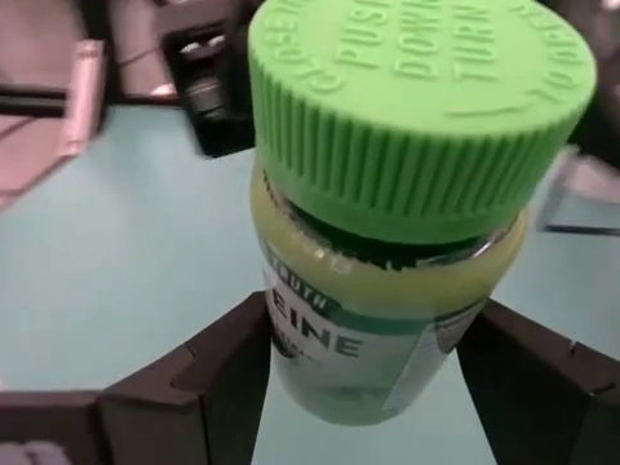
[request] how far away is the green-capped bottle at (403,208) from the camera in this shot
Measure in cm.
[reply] 5.4 centimeters
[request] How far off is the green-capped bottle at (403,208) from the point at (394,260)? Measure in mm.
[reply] 11 millimeters
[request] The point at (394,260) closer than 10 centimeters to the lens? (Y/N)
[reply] Y
